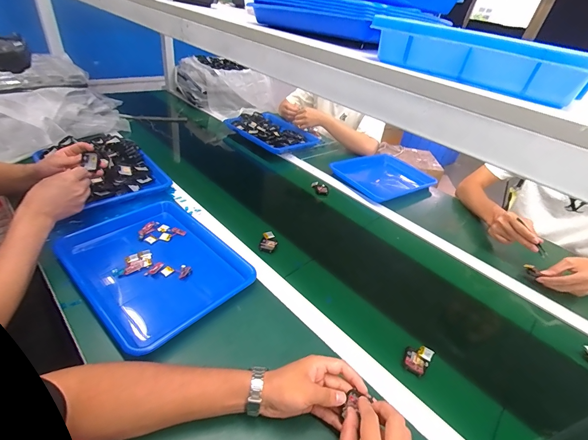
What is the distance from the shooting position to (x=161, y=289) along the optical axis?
1.832 ft

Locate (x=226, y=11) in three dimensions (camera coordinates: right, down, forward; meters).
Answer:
(-0.164, -0.505, 0.734)

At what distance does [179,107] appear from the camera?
1.41 m

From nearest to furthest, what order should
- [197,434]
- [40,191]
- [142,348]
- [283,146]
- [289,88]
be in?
[197,434] < [142,348] < [40,191] < [283,146] < [289,88]

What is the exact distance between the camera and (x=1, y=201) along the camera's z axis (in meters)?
1.27

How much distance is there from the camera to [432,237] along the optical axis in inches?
30.89

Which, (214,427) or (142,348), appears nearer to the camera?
(214,427)

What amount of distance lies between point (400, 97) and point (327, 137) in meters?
0.95

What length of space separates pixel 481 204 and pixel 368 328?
1.962 feet

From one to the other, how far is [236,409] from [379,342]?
10.53 inches

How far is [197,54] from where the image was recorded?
1391mm

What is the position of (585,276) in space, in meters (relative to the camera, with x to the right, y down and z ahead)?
(0.613, 0.119, 0.638)

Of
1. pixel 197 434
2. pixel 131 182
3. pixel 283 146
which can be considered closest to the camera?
pixel 197 434

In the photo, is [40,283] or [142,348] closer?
[142,348]

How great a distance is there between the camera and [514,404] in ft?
3.11

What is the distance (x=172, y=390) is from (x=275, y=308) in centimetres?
22.8

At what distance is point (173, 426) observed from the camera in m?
0.38

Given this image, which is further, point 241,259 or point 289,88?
point 289,88

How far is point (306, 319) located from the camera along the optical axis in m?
0.56

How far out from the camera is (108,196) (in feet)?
2.30

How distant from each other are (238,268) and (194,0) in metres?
0.58

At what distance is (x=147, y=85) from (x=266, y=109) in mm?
1151

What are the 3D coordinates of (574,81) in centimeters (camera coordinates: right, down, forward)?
(23.9, -11.8, 25.9)
